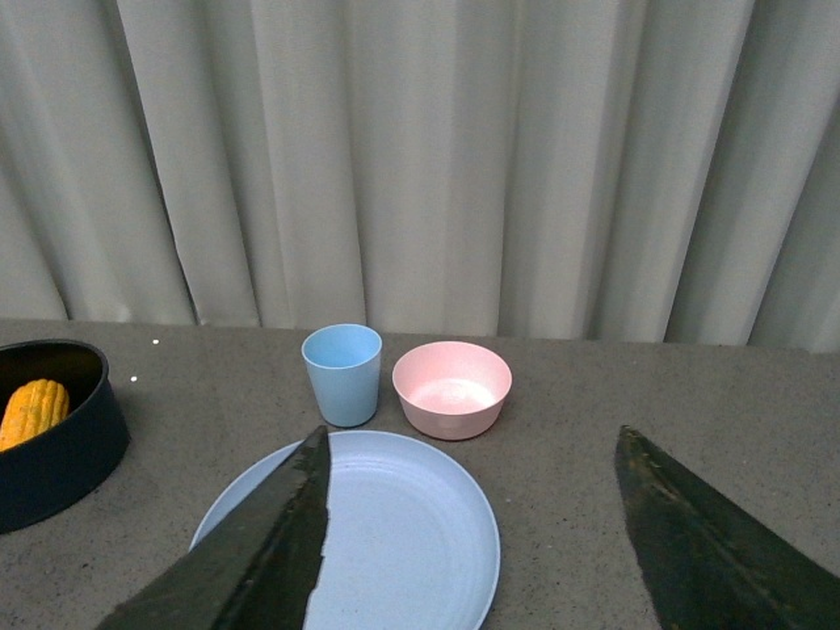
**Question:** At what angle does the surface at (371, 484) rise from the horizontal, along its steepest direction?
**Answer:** 2°

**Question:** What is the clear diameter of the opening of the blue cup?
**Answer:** 0.074m

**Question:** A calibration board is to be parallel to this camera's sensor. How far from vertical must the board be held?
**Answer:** 30°

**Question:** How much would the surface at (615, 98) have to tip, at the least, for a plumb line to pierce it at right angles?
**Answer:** 89°

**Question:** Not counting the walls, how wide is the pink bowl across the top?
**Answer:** 0.115m

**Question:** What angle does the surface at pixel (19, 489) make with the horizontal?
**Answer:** 82°

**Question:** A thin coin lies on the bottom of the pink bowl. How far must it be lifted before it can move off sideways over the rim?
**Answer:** 0.042m

